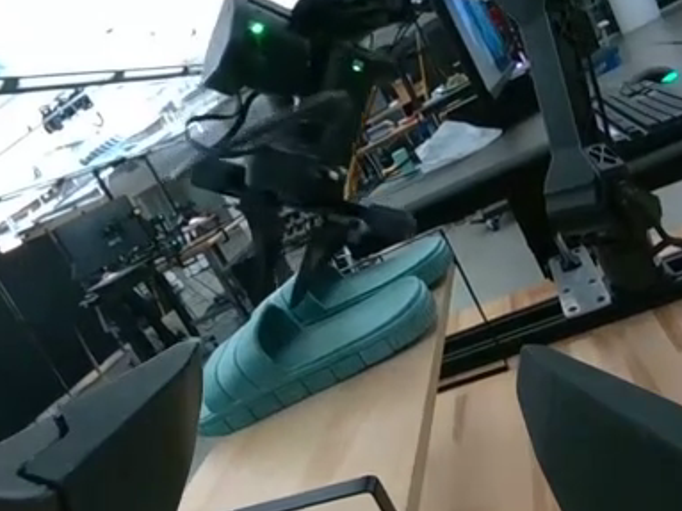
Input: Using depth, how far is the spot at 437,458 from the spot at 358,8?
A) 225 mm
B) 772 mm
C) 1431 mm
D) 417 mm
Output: D) 417 mm
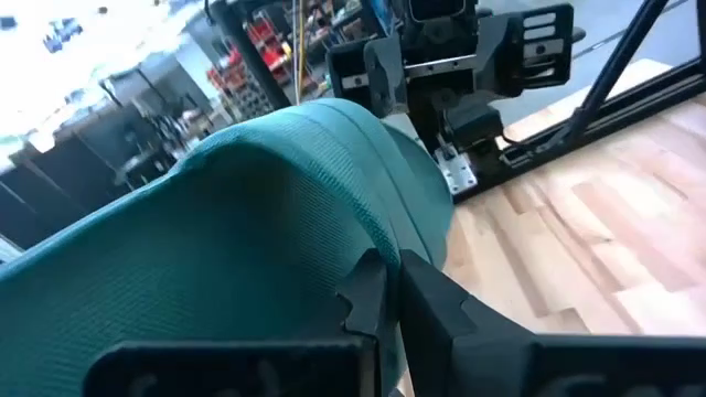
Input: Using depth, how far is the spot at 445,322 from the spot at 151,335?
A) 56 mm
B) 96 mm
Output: B) 96 mm
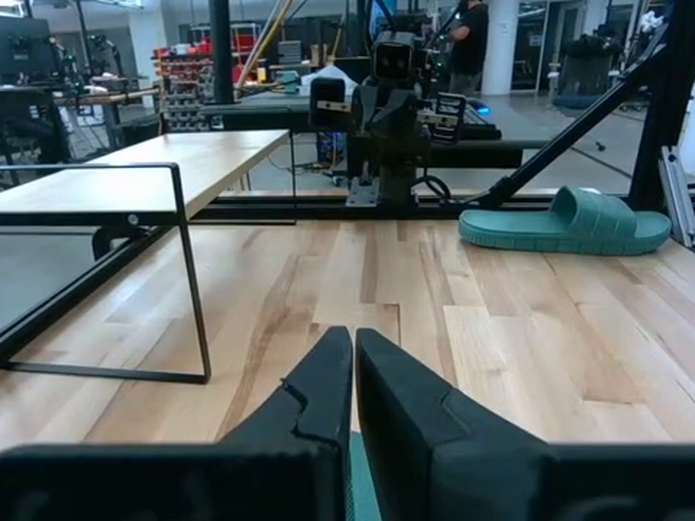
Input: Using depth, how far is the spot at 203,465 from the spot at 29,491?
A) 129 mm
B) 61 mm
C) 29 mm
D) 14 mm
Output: D) 14 mm
